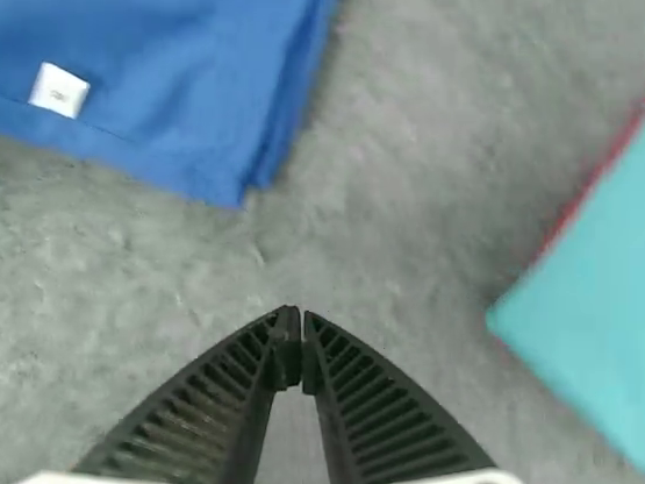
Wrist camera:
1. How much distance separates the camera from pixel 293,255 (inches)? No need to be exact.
9 in
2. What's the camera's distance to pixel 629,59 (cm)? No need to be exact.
26 cm
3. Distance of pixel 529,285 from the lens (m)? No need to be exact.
0.23 m
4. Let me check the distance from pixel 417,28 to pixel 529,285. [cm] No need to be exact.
13 cm
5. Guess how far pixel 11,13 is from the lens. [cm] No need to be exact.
21 cm
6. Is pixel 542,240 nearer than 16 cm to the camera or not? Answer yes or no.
No
